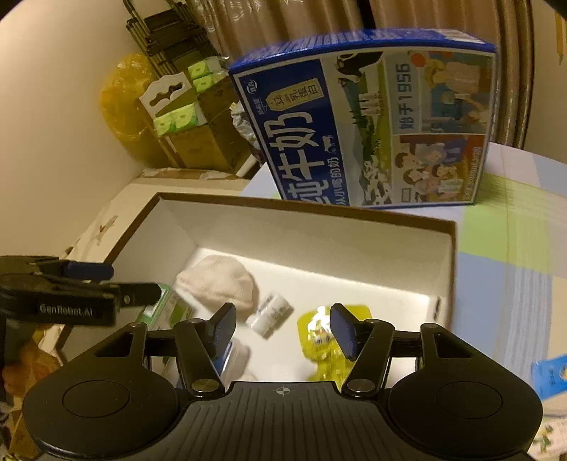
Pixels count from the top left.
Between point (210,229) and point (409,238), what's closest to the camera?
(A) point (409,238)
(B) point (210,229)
A
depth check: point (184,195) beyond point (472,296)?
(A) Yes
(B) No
A
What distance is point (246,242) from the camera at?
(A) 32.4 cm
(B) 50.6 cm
A
